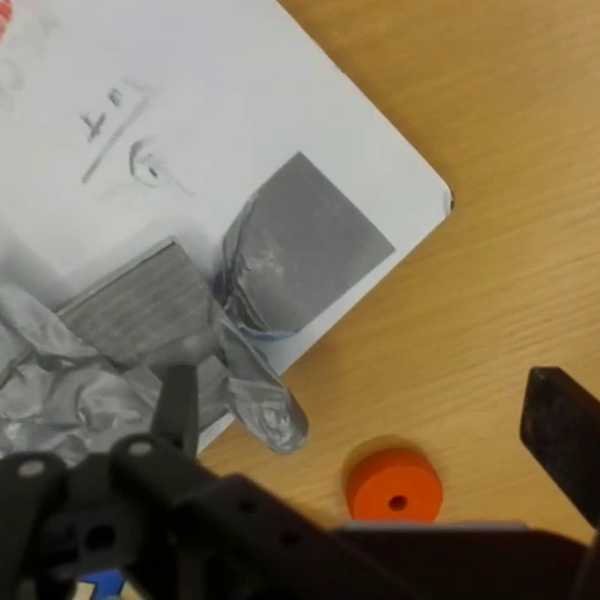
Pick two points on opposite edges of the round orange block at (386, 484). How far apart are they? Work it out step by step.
True size: about 3.6 cm
Opposite edges: (347, 483), (441, 486)
Apparent size = sqrt((441 - 347)^2 + (486 - 483)^2) = 94 px
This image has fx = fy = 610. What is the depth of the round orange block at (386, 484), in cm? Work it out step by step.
Depth = focal length * true size / apparent size = 610 * 3.6 / 94 = 23.4 cm
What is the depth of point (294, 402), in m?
0.20
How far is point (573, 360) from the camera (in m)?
0.23
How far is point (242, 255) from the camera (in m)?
0.20
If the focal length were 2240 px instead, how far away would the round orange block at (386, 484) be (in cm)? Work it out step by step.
Depth = focal length * true size / apparent size = 2240 * 3.6 / 94 = 85.8 cm
